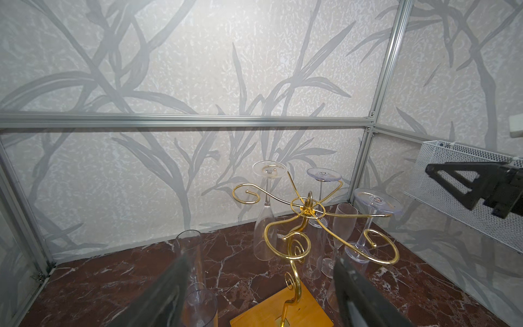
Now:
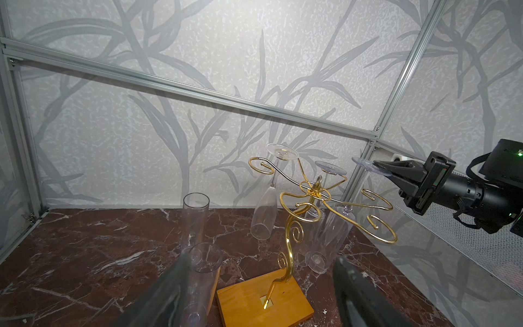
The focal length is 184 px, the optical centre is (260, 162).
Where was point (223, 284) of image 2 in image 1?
[236, 312]
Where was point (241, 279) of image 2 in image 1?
[254, 303]
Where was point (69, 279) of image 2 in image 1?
out of view
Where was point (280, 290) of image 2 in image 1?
[295, 307]
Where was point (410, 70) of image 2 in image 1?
[395, 47]
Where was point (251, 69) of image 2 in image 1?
[229, 84]
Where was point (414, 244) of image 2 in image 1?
[432, 226]
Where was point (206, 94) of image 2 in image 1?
[188, 120]
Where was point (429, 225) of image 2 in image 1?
[442, 208]
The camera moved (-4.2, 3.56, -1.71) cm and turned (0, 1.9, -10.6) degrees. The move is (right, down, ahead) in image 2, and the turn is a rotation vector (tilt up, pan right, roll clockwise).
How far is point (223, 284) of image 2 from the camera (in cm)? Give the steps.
In image 1: (236, 312)
Lens distortion: small, but non-square pixels can throw off triangulation
Depth by eye ≈ 46.6 cm
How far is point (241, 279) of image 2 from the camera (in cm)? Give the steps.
In image 1: (254, 303)
Lens distortion: small, but non-square pixels can throw off triangulation
Depth by eye ≈ 49.0 cm
